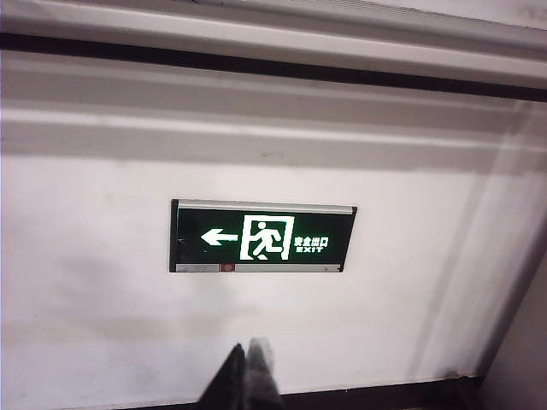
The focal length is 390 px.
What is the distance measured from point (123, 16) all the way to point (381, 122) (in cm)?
57.4

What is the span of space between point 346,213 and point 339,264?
0.423ft

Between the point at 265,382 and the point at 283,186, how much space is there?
2.285 feet

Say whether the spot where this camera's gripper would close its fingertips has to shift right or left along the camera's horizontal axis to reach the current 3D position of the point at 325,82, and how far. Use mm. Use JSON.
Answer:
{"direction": "right", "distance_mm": 93}

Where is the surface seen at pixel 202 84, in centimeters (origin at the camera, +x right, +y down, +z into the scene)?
(-12.9, -20.3, 66.5)

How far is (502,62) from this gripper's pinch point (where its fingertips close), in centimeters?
39.3

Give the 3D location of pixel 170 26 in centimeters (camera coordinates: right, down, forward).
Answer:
(-7.9, -13.0, 28.5)

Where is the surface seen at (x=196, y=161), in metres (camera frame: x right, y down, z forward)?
(-0.152, -0.078, 0.719)

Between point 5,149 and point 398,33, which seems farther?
point 5,149

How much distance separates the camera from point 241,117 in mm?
701

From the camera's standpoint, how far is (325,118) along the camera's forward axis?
2.401 feet

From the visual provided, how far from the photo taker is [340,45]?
0.328m

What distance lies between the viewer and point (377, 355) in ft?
3.467

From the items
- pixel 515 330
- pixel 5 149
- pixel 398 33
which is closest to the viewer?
pixel 398 33

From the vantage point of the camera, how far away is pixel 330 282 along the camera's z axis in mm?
904

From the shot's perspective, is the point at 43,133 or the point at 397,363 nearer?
the point at 43,133

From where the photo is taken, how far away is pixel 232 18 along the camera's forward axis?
1.036 ft

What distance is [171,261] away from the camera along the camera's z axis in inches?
31.16

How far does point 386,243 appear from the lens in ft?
2.909

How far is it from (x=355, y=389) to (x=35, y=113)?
102.1cm

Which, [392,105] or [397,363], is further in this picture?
[397,363]

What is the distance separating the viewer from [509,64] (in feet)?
1.219

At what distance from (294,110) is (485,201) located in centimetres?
50.4

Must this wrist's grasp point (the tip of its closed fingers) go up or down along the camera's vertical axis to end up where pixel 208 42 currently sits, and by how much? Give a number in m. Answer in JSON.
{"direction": "up", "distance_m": 0.163}

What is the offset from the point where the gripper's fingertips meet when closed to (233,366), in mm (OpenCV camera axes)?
(-1, -1, -10)

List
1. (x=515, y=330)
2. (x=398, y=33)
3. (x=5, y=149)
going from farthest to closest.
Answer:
1. (x=515, y=330)
2. (x=5, y=149)
3. (x=398, y=33)

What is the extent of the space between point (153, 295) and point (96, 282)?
4.55 inches
